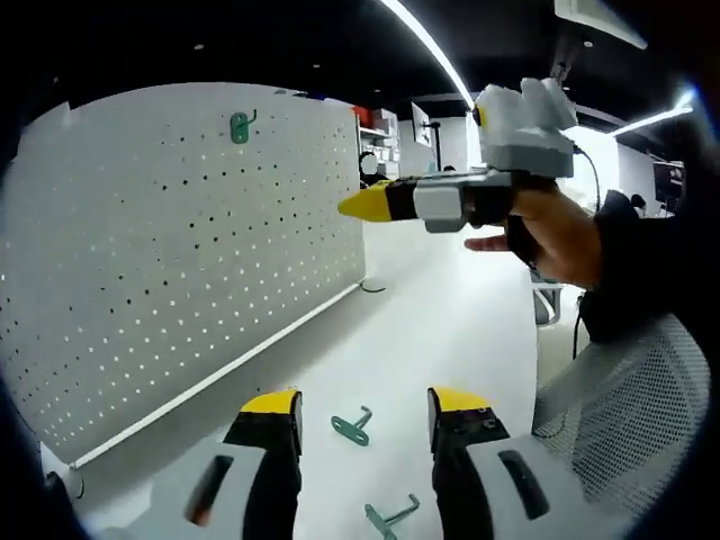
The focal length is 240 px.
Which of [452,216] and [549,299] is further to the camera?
[549,299]

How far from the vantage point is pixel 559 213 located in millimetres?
112

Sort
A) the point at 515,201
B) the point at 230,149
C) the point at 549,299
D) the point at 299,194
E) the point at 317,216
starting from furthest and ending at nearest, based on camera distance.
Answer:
the point at 549,299 > the point at 317,216 > the point at 299,194 > the point at 230,149 > the point at 515,201

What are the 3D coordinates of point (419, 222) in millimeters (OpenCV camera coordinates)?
(268, -267, 1085)

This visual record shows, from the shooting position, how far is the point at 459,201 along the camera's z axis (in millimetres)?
133

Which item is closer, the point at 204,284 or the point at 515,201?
the point at 515,201

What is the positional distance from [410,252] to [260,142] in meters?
0.528

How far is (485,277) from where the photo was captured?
0.506 metres

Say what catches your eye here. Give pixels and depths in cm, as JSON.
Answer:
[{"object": "white pegboard", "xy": [169, 259], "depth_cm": 19.6}, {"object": "worktop", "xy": [450, 326], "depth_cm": 35.4}]

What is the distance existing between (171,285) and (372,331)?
0.947ft

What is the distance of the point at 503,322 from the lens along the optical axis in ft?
1.137

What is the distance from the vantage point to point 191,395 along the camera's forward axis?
22.8 cm

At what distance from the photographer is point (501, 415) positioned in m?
0.194

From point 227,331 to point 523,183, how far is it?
0.348 m

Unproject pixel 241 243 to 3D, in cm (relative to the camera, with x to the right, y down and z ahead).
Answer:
(-15.3, -4.4, 27.2)

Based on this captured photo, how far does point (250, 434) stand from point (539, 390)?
316mm

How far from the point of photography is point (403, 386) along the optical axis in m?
0.257

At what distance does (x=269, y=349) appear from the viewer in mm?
330
